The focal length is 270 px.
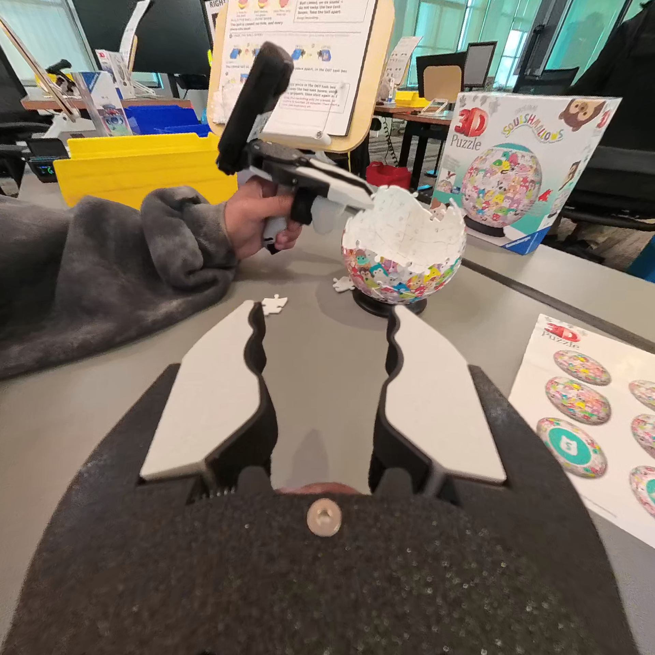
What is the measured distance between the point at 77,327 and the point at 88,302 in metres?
0.028

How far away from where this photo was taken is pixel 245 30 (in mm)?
504

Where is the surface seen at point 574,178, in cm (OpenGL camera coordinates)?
(33.9, 20.5, -37.8)

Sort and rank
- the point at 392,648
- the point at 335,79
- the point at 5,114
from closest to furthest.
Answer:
1. the point at 392,648
2. the point at 335,79
3. the point at 5,114

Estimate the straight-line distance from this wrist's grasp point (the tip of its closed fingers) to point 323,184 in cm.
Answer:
19.8

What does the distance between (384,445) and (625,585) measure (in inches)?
7.73

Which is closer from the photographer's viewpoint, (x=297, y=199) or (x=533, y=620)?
(x=533, y=620)

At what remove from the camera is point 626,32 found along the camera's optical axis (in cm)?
97.1

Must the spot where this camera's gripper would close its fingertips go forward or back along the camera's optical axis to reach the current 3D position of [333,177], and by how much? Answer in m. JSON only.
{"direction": "forward", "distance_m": 0.184}

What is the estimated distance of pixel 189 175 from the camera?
0.511m

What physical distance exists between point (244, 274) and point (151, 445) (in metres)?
0.339

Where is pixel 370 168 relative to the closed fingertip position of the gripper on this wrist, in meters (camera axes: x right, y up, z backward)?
(0.396, 1.458, -2.398)

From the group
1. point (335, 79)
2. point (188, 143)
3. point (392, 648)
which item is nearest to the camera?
point (392, 648)

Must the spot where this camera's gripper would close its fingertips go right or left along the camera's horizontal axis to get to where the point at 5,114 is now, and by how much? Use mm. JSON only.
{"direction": "left", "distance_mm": 2002}

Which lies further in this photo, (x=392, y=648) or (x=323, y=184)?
(x=323, y=184)

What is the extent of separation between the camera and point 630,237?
2.072 meters

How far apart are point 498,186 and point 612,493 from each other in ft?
1.373

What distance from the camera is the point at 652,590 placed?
147 mm

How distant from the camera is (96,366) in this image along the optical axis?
253mm

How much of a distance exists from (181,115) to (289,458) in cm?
179.3

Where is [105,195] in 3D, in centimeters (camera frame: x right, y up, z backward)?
(-38.2, 22.7, -47.2)

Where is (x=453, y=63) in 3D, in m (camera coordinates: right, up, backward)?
(0.962, 2.011, -2.097)

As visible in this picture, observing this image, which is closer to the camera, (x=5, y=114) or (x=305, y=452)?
(x=305, y=452)

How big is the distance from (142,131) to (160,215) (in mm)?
1508

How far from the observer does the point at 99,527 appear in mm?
51

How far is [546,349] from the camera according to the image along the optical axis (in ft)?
0.921

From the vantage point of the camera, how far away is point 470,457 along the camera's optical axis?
63 millimetres
